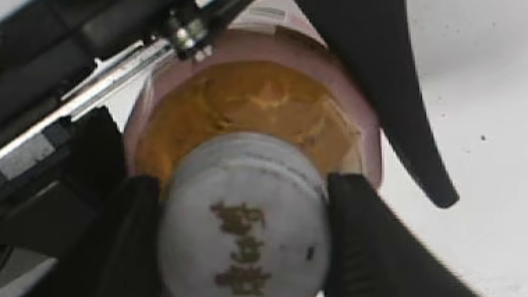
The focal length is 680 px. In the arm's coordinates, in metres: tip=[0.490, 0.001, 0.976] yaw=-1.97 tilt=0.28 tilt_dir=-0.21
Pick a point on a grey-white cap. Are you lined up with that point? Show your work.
Grey-white cap: at (244, 230)
Where the gripper would land: (247, 229)
Gap right in the image ≈ 0.000 m
Gap up in the image ≈ 0.005 m
Image right, in the arm's axes = (cos(yaw), sin(yaw)) = (cos(-1.97), sin(-1.97)) = (-0.389, -0.921)
Image up, in the arm's axes = (-sin(yaw), cos(yaw)) = (0.921, -0.389)
Move = gap right × image right + gap up × image up = 0.000 × (-0.389, -0.921) + 0.005 × (0.921, -0.389) = (0.005, -0.002) m
Goal = tip + move = (0.490, 0.001) + (0.005, -0.002) = (0.495, -0.001) m
Length of the move = √(0.005² + (-0.002)²) = 0.005 m
Lined up (within 0.02 m)? 0.005 < 0.02, so yes
